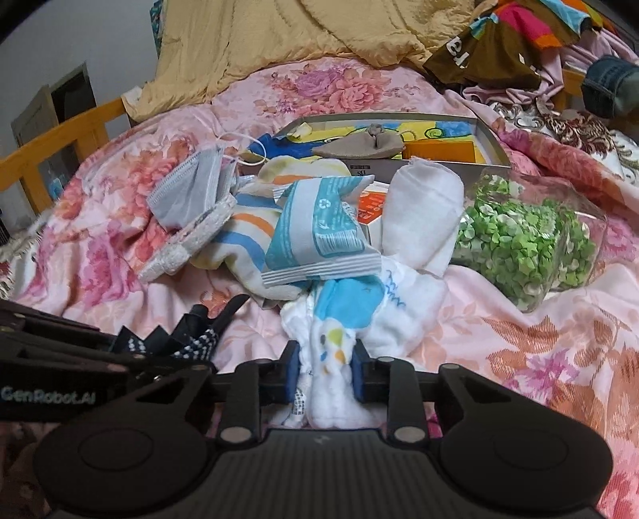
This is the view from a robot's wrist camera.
What's the 3D distance the tray at x=489, y=139 to the teal packet at x=316, y=236? Answer in a sentence. -> The distance is about 39.0 centimeters.
What's the 3D distance the spot at pixel x=145, y=133 to the white cloth at x=359, y=303? Answer in a sentence. -> The distance is about 56.7 centimeters.
What's the 3D distance the spot at pixel x=489, y=221 to the spot at pixel x=323, y=92? Answer in a sentence. -> The distance is about 63.2 centimeters.
What's the 3D distance the spot at pixel x=339, y=298 to the spot at pixel x=330, y=362? Answer in a sentence. -> The distance is about 4.0 centimeters.
What's the 3D distance the spot at pixel x=379, y=232 to the spot at pixel x=493, y=113? Answer in a sentence. -> The distance is about 46.0 centimeters.
Let me know the depth of the spot at pixel x=323, y=92. Tell me briefly. -> Looks like 65.7 centimeters.
